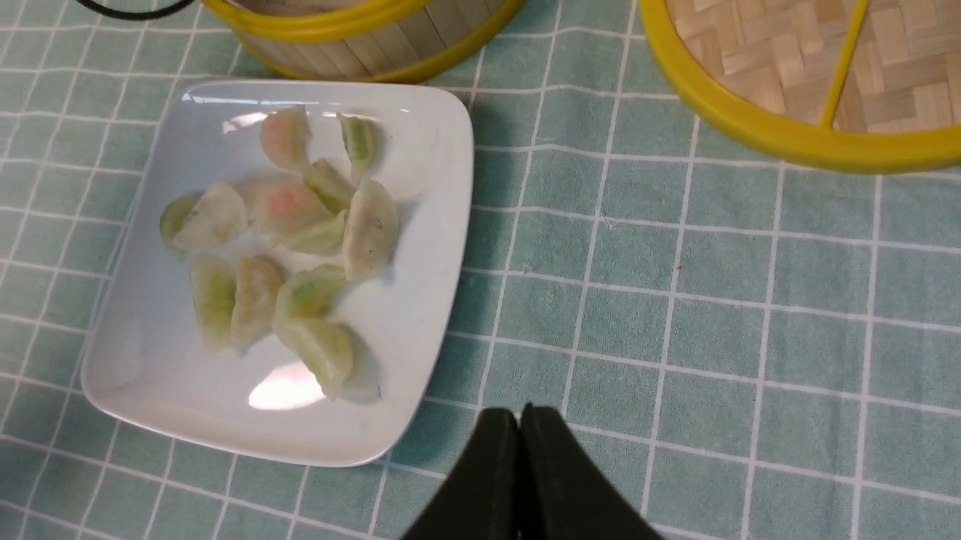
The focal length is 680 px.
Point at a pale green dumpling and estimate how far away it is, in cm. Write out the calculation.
Pixel: (212, 272)
Endpoints: (209, 254), (223, 348)
Span in the image = √((223 − 209)² + (348 − 254)²) = 95 px
True span ≈ 6.4 cm
Depth = focal length × true span / span in the image = 680 × 6.4 / 95 = 45.8 cm
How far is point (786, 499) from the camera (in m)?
0.328
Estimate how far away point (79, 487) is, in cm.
44.1
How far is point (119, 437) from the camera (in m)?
0.443
